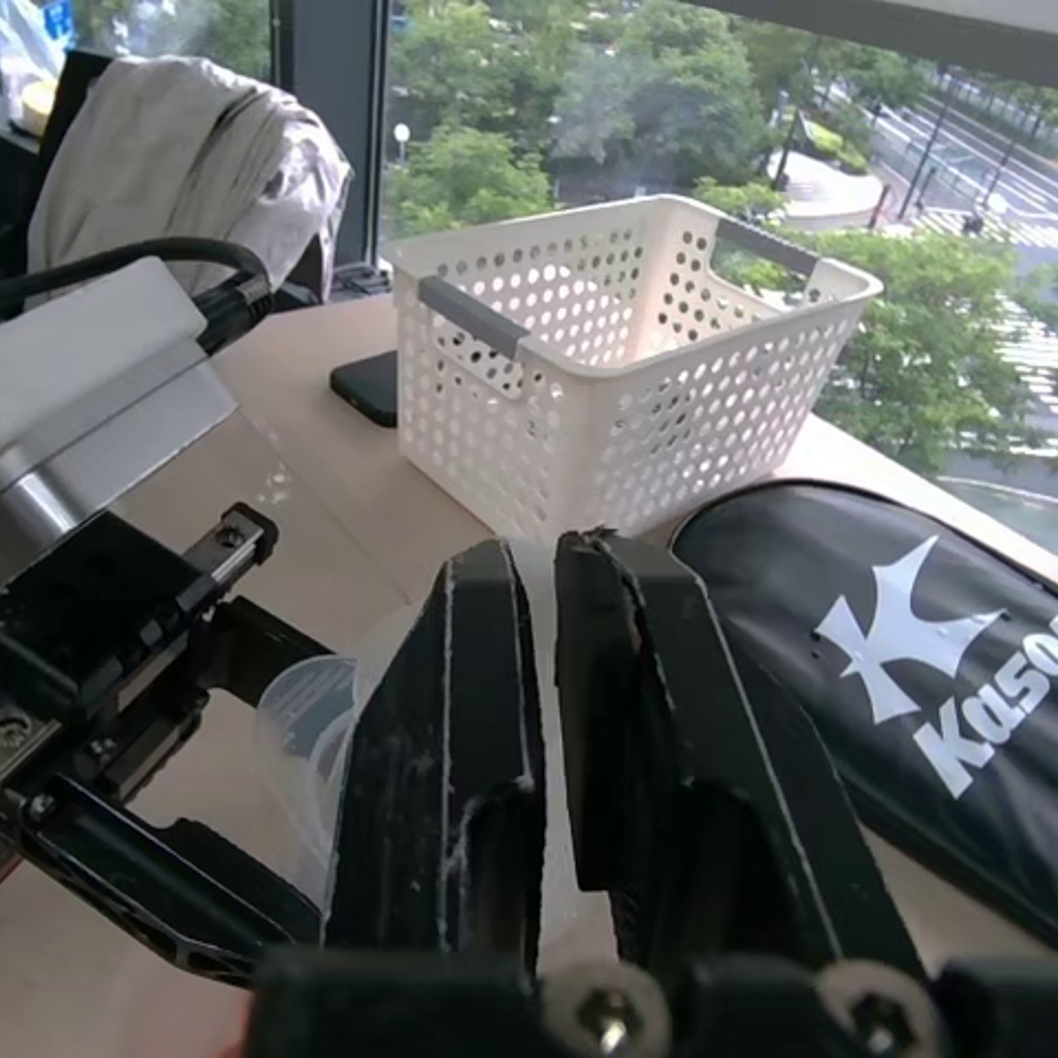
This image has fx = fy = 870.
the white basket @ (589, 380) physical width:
0.244 m
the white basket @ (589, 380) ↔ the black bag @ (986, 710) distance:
0.207 m
